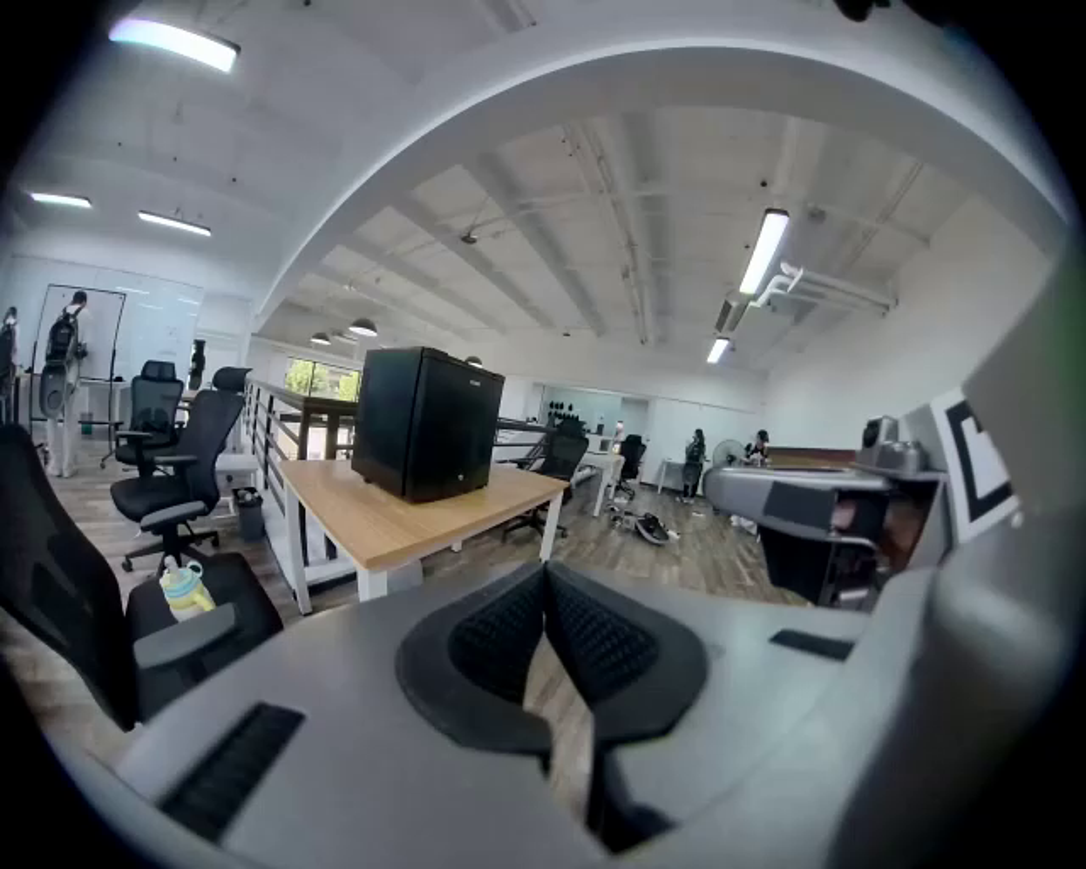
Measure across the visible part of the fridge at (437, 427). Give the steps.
Real span ≈ 55.6 cm
Edge pixels: (356, 415), (494, 437)
Span in pixels = sqrt((494 - 356)^2 + (437 - 415)^2) = 140 px
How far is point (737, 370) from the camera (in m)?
5.190
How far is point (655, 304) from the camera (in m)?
4.284
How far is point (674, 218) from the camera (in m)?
2.177
